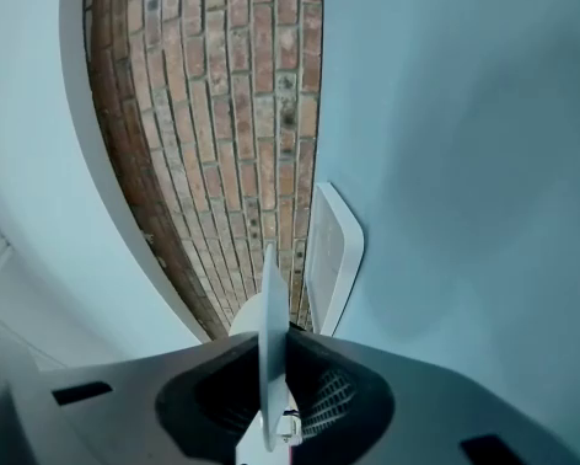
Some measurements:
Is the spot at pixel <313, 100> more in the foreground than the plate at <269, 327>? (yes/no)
no
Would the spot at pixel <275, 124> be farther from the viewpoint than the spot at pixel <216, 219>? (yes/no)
no
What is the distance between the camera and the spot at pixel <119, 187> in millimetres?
501
